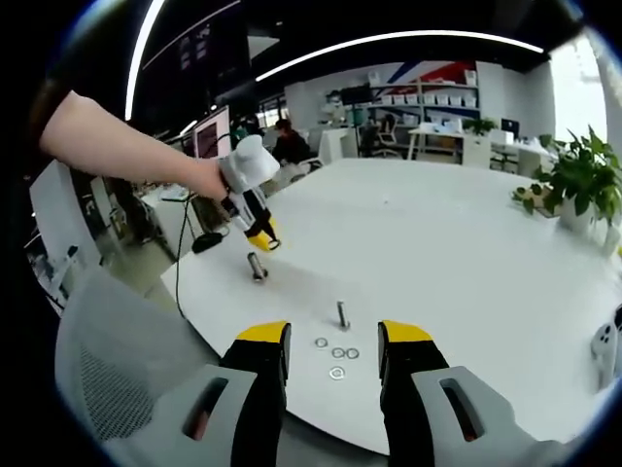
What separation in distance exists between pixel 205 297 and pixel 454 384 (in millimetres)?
476

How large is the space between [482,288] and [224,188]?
19.02 inches

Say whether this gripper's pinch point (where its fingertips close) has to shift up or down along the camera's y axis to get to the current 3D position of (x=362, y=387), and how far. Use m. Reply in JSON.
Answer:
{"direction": "down", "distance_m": 0.143}

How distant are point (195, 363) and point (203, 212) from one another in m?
2.406

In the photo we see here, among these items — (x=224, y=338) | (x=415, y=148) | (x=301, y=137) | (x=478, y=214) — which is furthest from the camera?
(x=415, y=148)

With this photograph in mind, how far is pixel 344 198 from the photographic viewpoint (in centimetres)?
71.6

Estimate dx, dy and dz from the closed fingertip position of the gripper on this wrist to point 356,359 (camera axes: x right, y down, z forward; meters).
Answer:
(0.030, 0.121, 0.116)

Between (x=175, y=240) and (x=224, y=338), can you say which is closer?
(x=224, y=338)

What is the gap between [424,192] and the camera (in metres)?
0.671

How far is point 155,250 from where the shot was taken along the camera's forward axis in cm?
238.5

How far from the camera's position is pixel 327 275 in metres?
0.402

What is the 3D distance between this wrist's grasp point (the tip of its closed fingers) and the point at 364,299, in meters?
0.223

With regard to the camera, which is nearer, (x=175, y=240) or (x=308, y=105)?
(x=175, y=240)

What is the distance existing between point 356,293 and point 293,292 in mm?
119

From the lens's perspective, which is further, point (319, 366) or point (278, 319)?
point (278, 319)

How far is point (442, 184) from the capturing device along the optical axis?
2.329ft

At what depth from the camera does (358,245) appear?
47.0cm

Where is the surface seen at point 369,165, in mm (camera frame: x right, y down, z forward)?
(237, -359, 1058)

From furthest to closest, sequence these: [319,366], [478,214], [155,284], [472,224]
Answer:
[155,284], [478,214], [472,224], [319,366]

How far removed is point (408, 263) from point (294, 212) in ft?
1.379

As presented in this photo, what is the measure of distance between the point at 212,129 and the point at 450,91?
516.5 cm

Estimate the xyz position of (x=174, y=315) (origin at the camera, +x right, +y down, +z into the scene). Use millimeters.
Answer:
(-340, 188, 340)

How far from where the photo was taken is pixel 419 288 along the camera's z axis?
32.9 centimetres

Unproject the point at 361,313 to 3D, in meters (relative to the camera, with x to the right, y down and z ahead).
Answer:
(0.057, 0.132, 0.311)

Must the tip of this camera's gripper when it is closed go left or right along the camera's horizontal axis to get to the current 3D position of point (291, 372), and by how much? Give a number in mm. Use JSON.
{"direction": "left", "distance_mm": 60}

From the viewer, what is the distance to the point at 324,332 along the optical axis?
0.292 metres

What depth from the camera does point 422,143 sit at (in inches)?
162.93
